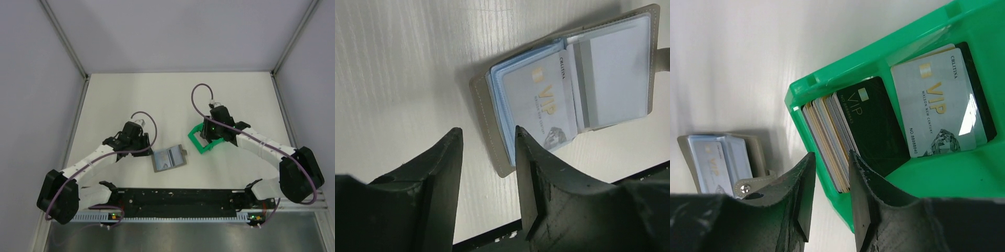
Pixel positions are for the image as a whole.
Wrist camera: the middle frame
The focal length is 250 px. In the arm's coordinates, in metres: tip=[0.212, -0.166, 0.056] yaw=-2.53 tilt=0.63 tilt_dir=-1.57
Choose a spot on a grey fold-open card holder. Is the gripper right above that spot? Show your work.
Grey fold-open card holder: pixel (579, 85)
Going straight down, the gripper lands at: (465, 106)
Offset right in the picture ~ 0.094 m
Offset up in the picture ~ 0.009 m
Picture right, in the arm's axes = (cos(yaw), sin(yaw)) = (cos(-2.53), sin(-2.53)) = (-0.819, -0.574)
Picture up, in the arm's axes = (-sin(yaw), cos(yaw)) = (0.574, -0.819)
Move = offset right * picture right + offset up * picture up = 0.094 * (-0.819, -0.574) + 0.009 * (0.574, -0.819) = (-0.072, -0.061) m
Target = tip + move = (0.212, -0.166) + (-0.072, -0.061) = (0.140, -0.227) m
Length of the move = sqrt((-0.072)**2 + (-0.061)**2) = 0.094 m
Lined up (within 0.02 m)? 0.094 >= 0.02, so no
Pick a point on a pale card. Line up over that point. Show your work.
Pale card: pixel (541, 101)
Going straight down, the gripper lands at: (465, 106)
Offset right in the picture ~ 0.060 m
Offset up in the picture ~ -0.001 m
Picture right, in the arm's axes = (cos(yaw), sin(yaw)) = (cos(-2.53), sin(-2.53)) = (-0.819, -0.574)
Picture up, in the arm's axes = (-sin(yaw), cos(yaw)) = (0.574, -0.819)
Move = offset right * picture right + offset up * picture up = 0.060 * (-0.819, -0.574) + (-0.001) * (0.574, -0.819) = (-0.050, -0.034) m
Target = tip + move = (0.212, -0.166) + (-0.050, -0.034) = (0.162, -0.200) m
Length of the move = sqrt((-0.050)**2 + (-0.034)**2) = 0.060 m
Lined up before the move (within 0.02 m)? 0.060 >= 0.02, so no
